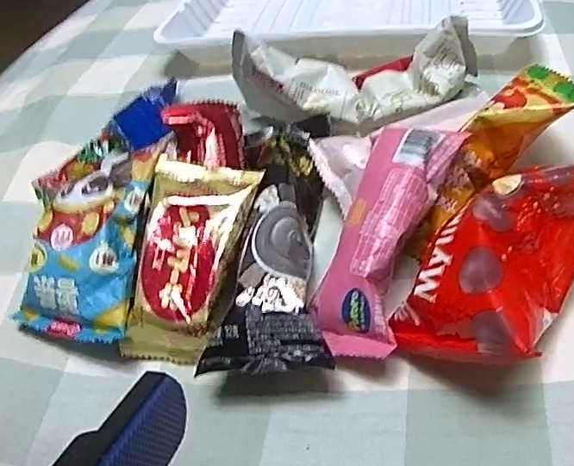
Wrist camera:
Give me the range from the camera to the point at (45, 42).
Answer:
approximately 20.1 inches
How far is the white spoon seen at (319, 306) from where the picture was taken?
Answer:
no white spoon visible
How far away does the red bag seen at (513, 256) sit from the point where this was shot?
Answer:
approximately 7.2 inches
